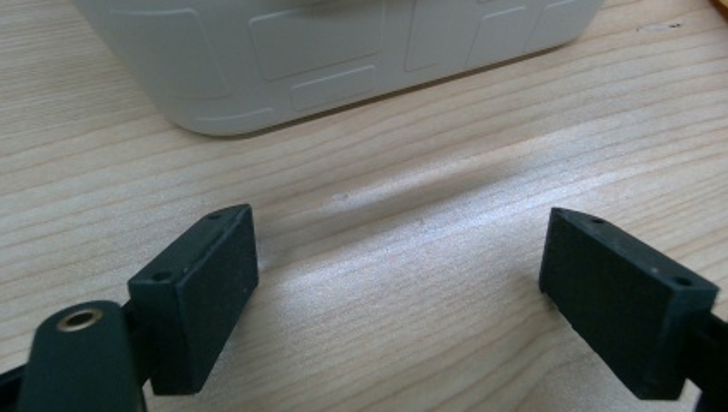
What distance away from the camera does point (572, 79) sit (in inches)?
5.50

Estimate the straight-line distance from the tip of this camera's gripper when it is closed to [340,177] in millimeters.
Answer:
24

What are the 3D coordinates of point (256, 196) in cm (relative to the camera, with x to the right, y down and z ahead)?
(-3.3, -0.3, 11.4)

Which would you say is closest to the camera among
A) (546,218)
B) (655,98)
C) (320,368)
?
(320,368)

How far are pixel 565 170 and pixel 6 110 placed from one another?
7.49 inches

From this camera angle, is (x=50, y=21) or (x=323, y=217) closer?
(x=323, y=217)

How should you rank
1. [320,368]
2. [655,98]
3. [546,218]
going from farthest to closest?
[655,98] > [546,218] > [320,368]

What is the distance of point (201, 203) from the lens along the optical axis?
0.11 metres

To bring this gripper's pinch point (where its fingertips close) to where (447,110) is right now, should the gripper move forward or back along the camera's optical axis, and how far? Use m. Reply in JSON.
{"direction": "forward", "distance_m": 0.018}

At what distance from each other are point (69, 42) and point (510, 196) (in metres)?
0.17

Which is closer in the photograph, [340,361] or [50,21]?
[340,361]

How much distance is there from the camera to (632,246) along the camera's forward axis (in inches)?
2.74

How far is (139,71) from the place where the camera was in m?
0.10

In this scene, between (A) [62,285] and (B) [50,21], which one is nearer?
(A) [62,285]

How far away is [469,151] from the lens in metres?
0.12

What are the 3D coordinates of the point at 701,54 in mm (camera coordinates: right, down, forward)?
(134, -61, 148)

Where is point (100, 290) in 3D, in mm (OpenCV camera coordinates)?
(-71, 23, 99)

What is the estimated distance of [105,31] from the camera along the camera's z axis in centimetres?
8.6

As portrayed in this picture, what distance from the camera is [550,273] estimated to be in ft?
0.29

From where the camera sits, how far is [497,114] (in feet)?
0.43

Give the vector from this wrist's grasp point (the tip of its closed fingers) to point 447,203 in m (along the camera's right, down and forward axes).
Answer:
(0.016, -0.008, 0.001)

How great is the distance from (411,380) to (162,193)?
0.295ft

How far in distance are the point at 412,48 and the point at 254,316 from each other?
0.295 ft

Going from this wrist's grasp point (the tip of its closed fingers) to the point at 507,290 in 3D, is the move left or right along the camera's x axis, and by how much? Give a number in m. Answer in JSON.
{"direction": "right", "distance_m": 0.030}

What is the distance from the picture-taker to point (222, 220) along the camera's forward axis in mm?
80

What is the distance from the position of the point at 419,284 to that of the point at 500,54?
0.288 ft

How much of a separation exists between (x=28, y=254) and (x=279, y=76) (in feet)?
0.28
